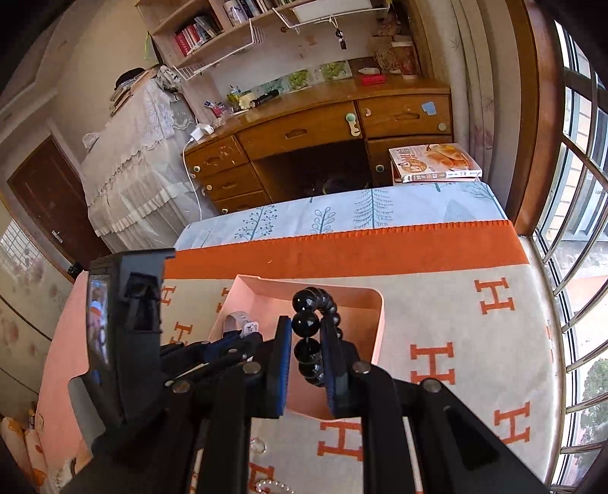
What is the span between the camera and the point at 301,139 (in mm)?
799

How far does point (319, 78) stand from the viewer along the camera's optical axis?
97.4cm

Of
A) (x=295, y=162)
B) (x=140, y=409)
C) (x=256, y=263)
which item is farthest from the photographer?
(x=295, y=162)

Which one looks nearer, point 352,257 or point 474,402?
point 474,402

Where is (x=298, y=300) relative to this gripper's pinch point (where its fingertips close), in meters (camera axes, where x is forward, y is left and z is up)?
(0.002, 0.005, 0.015)

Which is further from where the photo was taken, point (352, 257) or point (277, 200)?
point (277, 200)

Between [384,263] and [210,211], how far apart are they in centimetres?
119.9

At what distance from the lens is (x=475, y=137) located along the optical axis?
564mm

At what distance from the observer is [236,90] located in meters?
1.048

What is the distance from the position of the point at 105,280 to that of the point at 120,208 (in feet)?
5.398

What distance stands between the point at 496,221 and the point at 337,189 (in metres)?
0.956

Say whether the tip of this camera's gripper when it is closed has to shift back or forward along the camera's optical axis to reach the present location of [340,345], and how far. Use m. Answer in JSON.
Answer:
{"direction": "back", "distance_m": 0.036}

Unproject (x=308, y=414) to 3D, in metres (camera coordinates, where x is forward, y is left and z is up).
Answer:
(0.193, -0.004, -0.150)

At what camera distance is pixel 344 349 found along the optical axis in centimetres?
9.2

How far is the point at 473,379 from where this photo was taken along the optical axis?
0.157 m

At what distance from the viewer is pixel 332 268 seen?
300 millimetres

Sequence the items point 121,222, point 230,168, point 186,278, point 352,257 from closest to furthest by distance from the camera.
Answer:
1. point 352,257
2. point 186,278
3. point 230,168
4. point 121,222

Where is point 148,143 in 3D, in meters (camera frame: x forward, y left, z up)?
(0.916, 0.838, 0.633)

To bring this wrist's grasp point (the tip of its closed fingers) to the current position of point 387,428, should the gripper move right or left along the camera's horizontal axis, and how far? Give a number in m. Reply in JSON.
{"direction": "right", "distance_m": 0.021}

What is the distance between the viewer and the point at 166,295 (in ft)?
1.277

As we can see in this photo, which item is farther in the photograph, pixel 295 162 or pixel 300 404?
pixel 295 162

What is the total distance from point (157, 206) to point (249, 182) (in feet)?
1.945

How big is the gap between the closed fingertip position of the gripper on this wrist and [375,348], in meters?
0.081

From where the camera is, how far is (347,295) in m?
0.234

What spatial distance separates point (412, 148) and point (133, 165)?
1389 millimetres

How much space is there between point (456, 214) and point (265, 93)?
129.6 cm

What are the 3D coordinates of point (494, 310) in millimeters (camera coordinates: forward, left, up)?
(186, -205, -52)
